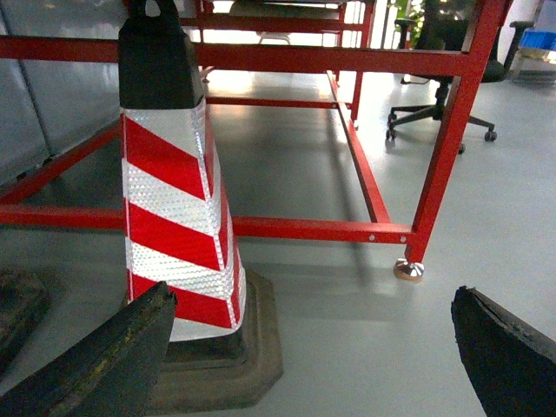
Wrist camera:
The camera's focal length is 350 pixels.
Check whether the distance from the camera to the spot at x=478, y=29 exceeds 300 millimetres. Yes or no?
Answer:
yes
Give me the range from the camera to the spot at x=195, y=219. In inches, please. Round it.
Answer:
22 inches
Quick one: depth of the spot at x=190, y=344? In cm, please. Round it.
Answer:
71 centimetres
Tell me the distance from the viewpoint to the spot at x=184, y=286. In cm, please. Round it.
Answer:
61 centimetres
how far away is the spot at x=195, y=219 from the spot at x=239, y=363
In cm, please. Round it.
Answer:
36 centimetres
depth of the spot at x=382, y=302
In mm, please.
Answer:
857 millimetres
